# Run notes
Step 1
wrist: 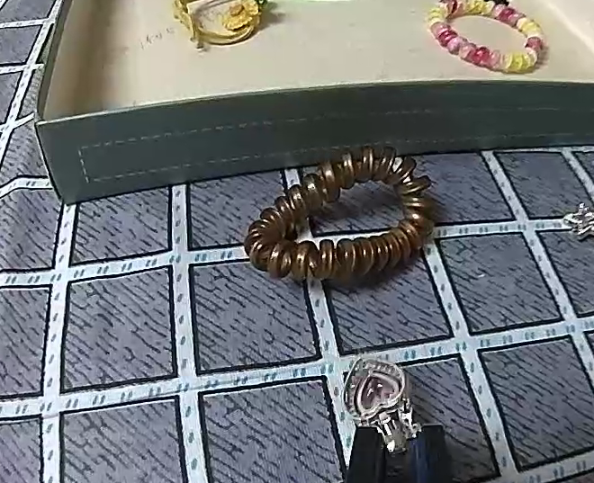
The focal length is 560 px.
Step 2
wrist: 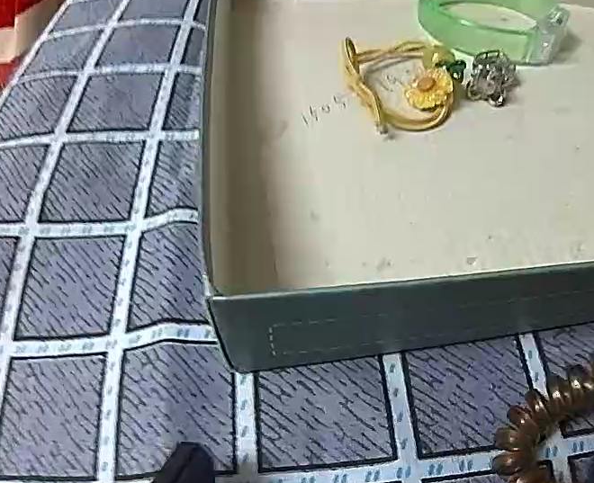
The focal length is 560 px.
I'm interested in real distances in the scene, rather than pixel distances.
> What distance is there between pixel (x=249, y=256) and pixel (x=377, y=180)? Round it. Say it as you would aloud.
five centimetres
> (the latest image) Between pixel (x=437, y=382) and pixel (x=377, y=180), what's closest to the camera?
pixel (x=437, y=382)
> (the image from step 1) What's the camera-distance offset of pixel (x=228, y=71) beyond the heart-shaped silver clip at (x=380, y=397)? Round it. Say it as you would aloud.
nine centimetres
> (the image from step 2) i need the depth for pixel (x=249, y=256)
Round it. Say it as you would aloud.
sixteen centimetres
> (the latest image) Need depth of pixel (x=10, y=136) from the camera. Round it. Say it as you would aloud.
twenty centimetres
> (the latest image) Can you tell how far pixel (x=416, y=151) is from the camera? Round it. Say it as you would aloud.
nineteen centimetres
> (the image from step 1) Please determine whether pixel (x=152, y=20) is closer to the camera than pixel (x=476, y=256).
no
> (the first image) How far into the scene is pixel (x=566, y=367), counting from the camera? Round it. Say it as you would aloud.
fifteen centimetres
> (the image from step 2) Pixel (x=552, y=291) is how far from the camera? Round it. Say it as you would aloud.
thirteen centimetres
